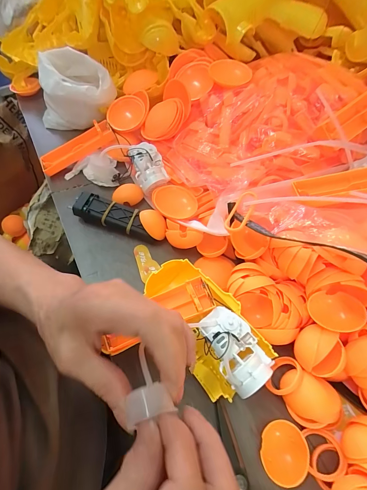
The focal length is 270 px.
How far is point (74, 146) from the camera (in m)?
0.371
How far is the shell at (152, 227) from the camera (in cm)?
32.2
